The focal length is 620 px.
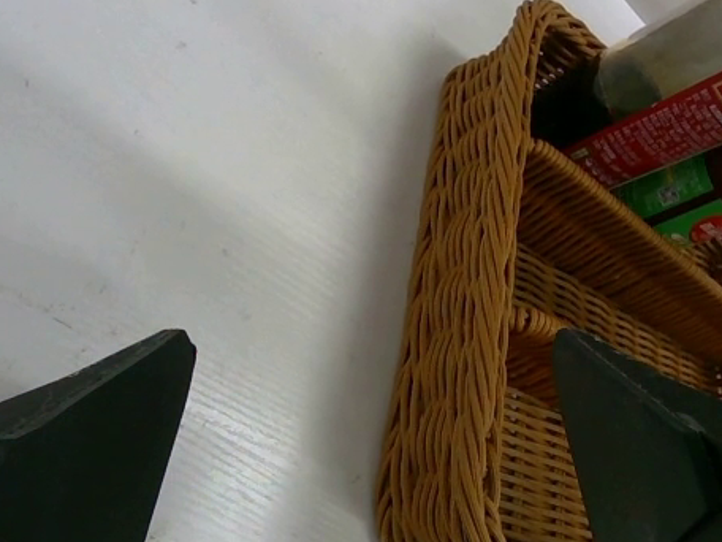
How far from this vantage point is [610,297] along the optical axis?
354 millimetres

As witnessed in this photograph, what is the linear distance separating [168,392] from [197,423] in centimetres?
7.6

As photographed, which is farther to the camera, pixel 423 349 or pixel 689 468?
pixel 423 349

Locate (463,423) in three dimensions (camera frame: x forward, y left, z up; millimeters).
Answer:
(203, -34, -51)

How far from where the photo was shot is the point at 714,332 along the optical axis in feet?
1.200

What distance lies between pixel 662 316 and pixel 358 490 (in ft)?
0.751

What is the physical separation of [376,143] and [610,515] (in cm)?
22.1

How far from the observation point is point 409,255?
0.290 metres

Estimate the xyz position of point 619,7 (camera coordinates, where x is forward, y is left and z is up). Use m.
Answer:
(0.523, -0.224, 0.228)

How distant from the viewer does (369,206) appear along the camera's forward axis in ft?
0.933

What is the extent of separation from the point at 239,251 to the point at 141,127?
58 millimetres

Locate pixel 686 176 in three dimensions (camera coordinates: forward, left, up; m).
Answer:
(0.300, -0.163, 0.047)

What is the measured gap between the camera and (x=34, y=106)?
211 millimetres

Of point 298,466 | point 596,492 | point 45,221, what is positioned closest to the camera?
point 596,492

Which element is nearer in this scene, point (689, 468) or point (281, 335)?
point (689, 468)

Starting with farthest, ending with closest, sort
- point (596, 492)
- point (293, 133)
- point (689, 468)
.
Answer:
1. point (293, 133)
2. point (596, 492)
3. point (689, 468)

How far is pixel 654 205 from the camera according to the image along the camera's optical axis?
0.315m

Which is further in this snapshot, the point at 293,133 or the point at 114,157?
the point at 293,133

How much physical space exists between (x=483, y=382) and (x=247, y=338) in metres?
0.087

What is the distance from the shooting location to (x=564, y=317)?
13.05 inches

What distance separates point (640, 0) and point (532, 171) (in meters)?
0.404

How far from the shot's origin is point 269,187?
0.256 metres

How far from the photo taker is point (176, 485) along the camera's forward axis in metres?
0.200
